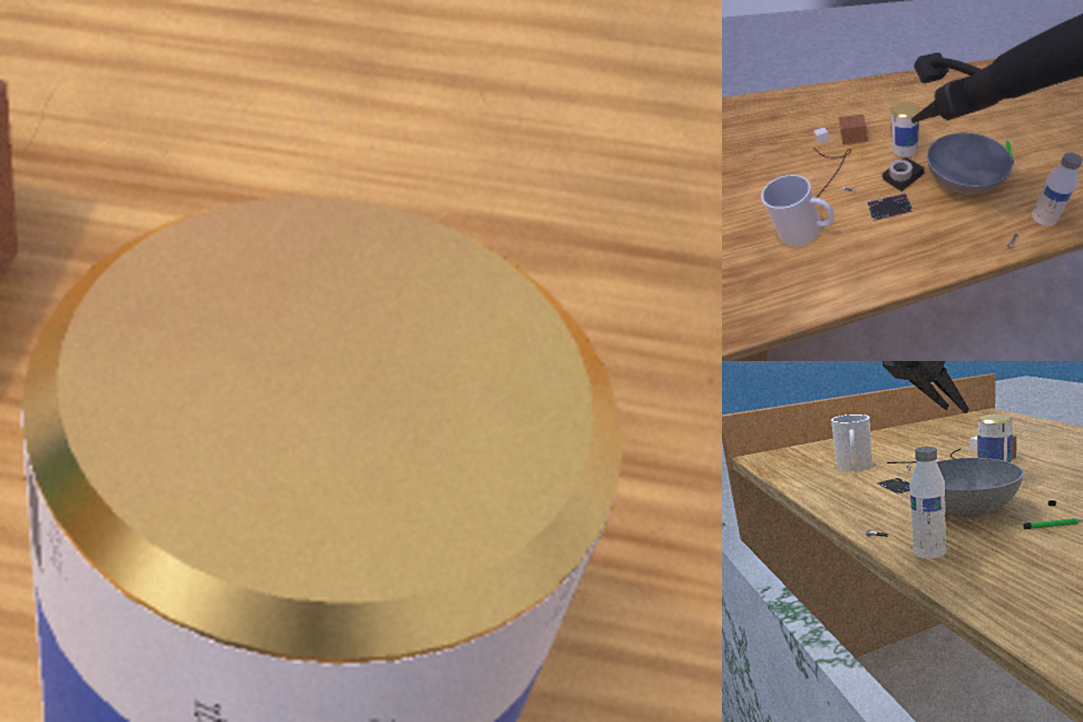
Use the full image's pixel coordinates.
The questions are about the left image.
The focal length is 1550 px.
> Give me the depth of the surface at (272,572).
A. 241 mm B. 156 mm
B. 156 mm
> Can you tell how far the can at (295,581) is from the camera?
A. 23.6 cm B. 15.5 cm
B. 15.5 cm
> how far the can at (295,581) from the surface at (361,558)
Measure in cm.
0.7 cm.
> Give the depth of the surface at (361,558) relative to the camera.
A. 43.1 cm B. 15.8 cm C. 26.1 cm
B. 15.8 cm
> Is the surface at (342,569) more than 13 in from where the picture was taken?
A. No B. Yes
A. No
